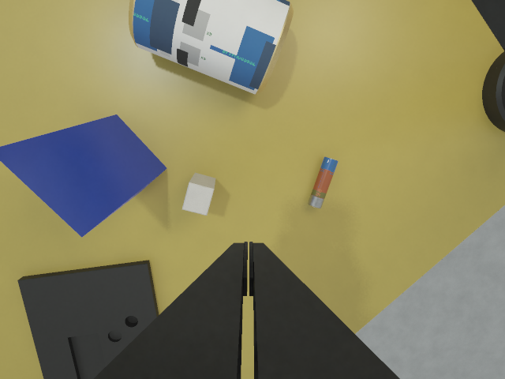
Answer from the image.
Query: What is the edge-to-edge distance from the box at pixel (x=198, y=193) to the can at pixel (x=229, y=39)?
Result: 8.4 centimeters
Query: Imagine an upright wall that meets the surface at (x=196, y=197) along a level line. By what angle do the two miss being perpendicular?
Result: 0°
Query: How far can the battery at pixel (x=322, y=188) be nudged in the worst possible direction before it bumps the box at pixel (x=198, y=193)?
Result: 9.5 centimeters
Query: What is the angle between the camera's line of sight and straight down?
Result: 12°
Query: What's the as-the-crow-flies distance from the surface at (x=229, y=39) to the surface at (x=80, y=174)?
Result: 13.8 centimeters
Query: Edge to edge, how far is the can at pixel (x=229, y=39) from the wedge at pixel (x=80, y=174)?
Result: 6.6 centimeters
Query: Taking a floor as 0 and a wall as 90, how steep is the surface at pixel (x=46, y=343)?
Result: 0°
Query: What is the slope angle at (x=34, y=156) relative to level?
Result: 74°
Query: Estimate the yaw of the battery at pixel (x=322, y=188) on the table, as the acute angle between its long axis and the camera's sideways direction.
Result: 72°
